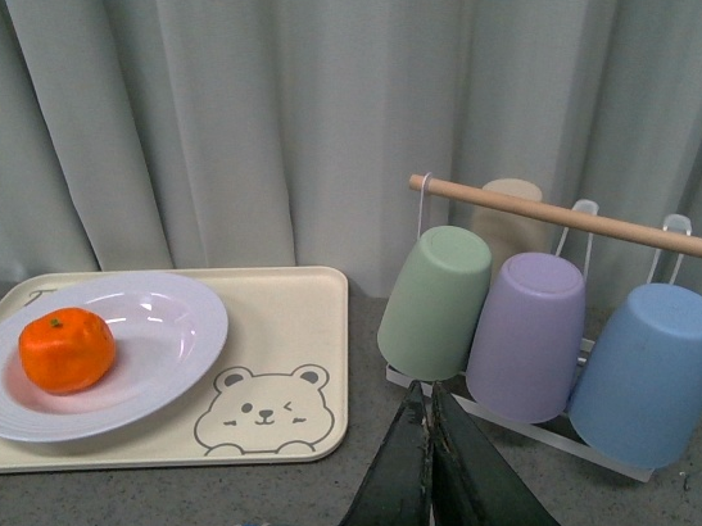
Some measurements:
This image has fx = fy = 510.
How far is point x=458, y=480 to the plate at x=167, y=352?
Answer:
18.8 inches
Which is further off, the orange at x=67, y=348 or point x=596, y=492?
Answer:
the orange at x=67, y=348
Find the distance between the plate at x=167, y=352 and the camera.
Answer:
19.9 inches
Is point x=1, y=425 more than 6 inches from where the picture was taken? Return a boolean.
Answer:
true
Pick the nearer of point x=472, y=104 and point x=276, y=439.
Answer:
point x=276, y=439
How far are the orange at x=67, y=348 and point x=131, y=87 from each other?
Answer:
10.0 inches
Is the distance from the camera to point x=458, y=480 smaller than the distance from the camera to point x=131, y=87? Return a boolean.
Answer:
true
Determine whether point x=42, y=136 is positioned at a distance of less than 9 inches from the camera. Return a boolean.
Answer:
false
